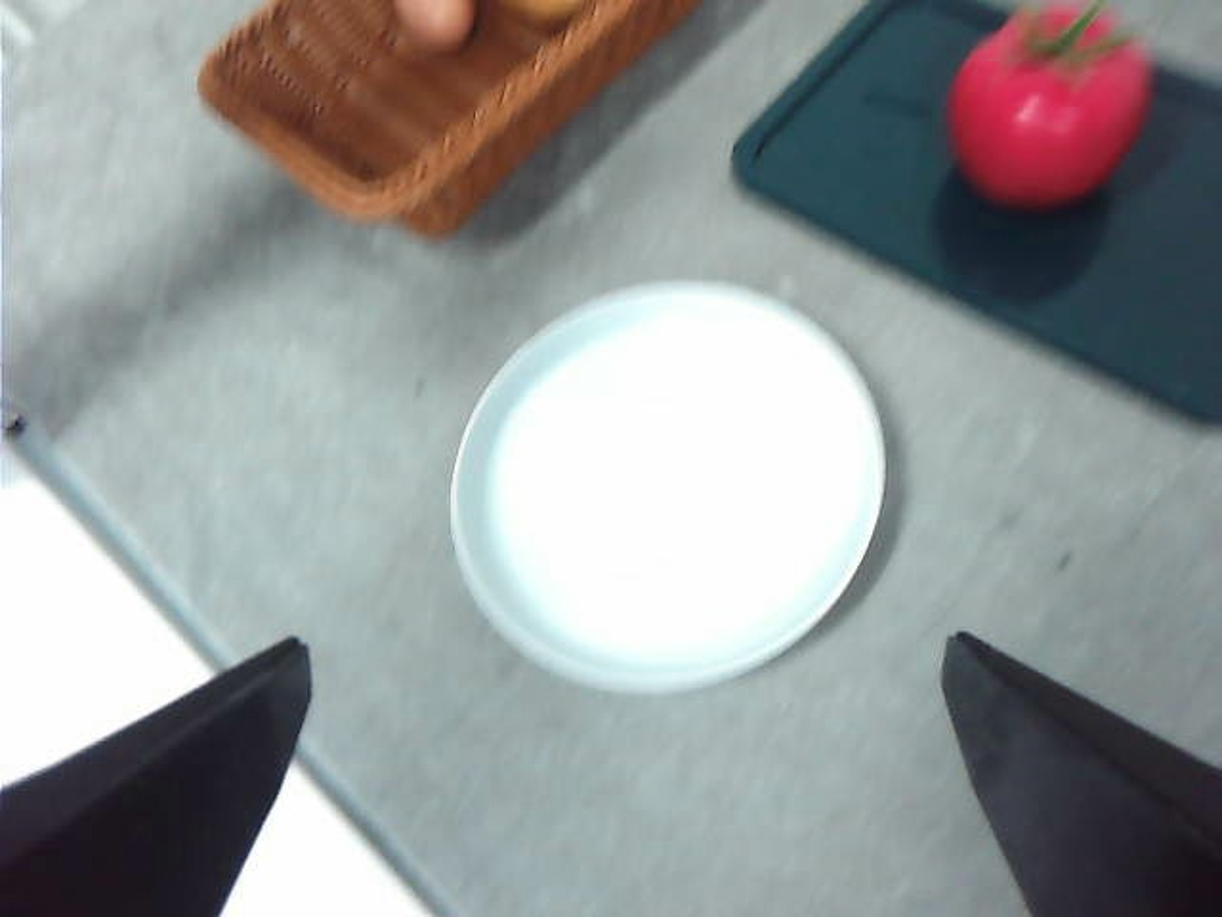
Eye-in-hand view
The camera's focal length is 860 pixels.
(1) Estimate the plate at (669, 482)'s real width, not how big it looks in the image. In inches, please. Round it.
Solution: I'd estimate 7 in.
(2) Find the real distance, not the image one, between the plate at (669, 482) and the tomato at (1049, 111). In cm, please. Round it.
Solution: Roughly 21 cm.
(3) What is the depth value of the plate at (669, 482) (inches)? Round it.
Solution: That's 15 in.
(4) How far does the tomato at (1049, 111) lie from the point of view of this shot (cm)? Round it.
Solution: That's 34 cm.
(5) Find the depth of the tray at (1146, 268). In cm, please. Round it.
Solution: Roughly 37 cm.
